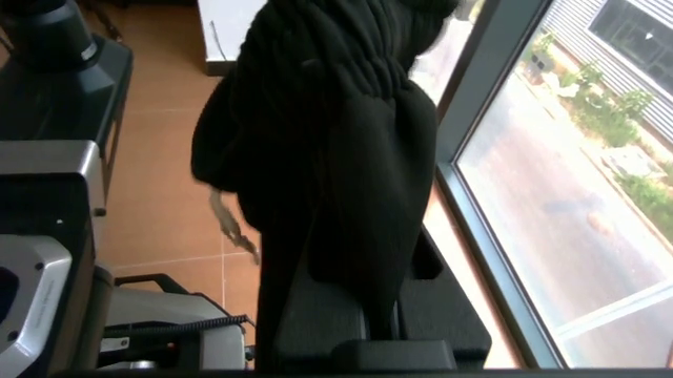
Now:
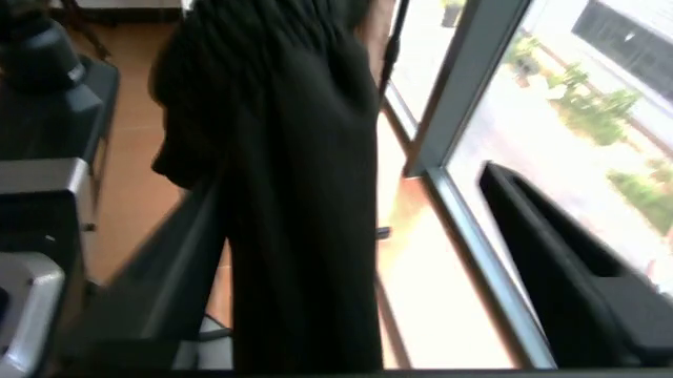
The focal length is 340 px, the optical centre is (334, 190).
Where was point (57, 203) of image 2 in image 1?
[68, 186]
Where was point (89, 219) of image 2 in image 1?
[100, 204]
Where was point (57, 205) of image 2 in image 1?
[68, 188]
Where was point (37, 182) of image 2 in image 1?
[48, 163]
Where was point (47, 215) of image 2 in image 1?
[58, 198]
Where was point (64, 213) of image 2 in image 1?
[75, 197]
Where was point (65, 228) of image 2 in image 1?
[76, 212]
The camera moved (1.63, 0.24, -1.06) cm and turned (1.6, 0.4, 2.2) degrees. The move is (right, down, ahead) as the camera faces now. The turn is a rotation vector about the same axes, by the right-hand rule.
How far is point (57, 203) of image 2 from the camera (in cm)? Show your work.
Same point in image 1: (68, 186)
Lens distortion: small
With the camera's turn undone = (68, 186) rotated by (-1.6, -0.4, -2.2) degrees = (64, 206)
Shift in x = 64 − 57 = 7 px, too small to triangulate
Depth by eye ≈ 36.0 cm
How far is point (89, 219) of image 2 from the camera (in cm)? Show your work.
Same point in image 1: (100, 204)
Lens distortion: small
With the camera's turn undone = (100, 204) rotated by (-1.6, -0.4, -2.2) degrees = (97, 223)
Shift in x = 97 − 89 = 8 px, too small to triangulate
Depth by eye ≈ 38.8 cm
